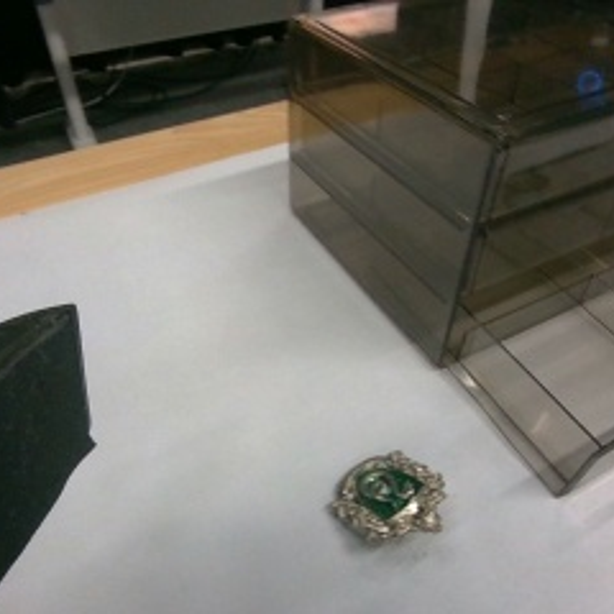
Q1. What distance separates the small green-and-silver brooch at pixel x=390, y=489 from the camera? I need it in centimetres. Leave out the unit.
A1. 18.6

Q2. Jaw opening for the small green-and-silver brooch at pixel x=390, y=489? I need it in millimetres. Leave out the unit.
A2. 38

